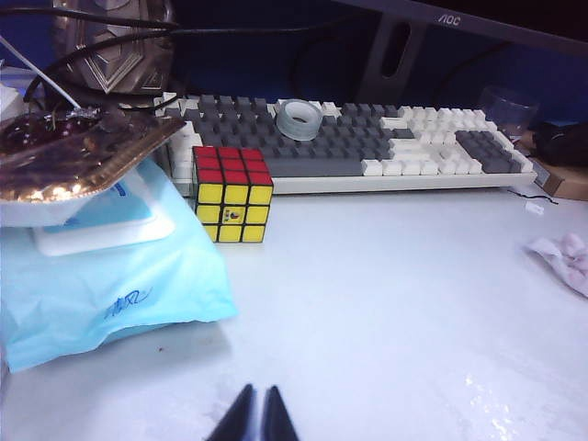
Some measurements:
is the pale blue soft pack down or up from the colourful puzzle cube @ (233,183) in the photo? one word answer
down
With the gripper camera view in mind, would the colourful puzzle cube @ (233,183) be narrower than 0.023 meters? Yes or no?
No
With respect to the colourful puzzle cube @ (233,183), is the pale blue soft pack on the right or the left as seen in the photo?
left
